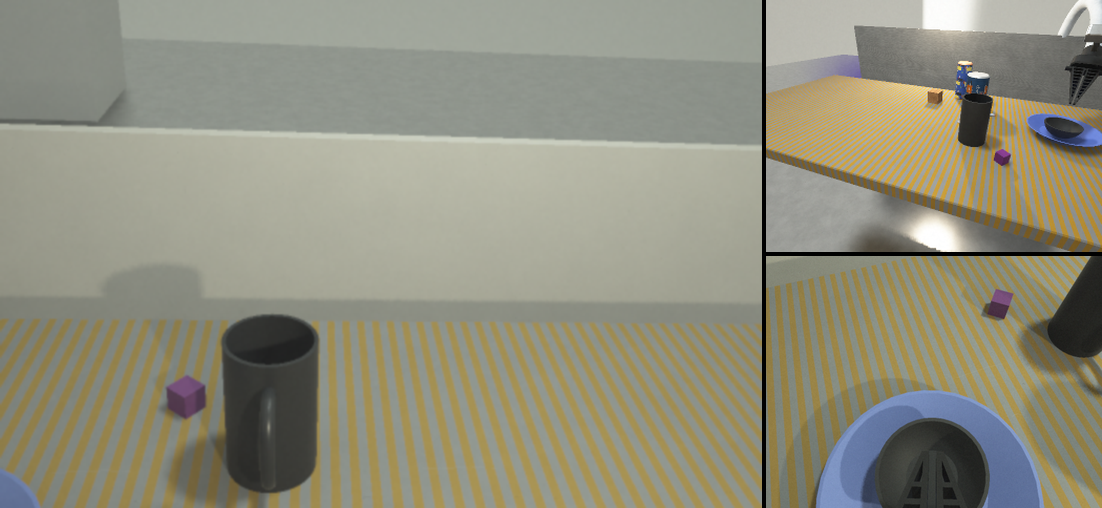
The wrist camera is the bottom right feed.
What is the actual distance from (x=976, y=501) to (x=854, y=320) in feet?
0.797

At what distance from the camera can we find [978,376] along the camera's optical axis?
268mm

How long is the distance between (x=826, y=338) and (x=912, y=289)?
129mm

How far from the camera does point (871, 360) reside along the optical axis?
27.5 centimetres

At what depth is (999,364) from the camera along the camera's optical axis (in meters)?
0.275

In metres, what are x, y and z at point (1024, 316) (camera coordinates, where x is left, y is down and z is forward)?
(-0.112, -0.082, 0.310)

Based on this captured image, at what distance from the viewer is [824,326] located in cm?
29.8

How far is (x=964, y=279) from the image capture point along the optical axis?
341mm

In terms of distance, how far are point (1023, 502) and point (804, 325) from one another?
0.987ft

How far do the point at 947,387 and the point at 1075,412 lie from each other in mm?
131

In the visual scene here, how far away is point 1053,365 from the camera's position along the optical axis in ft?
0.906

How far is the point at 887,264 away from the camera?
35.4cm

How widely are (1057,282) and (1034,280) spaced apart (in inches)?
1.21

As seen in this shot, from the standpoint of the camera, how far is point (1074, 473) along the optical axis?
0.220 metres

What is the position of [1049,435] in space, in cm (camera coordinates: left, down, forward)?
(-11.1, 5.1, 23.7)

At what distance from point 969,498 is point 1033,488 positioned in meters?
0.052

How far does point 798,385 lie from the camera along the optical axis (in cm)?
25.8

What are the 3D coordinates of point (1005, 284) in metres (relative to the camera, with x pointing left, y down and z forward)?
(-0.096, -0.132, 0.338)

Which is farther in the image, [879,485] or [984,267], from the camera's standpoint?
[984,267]
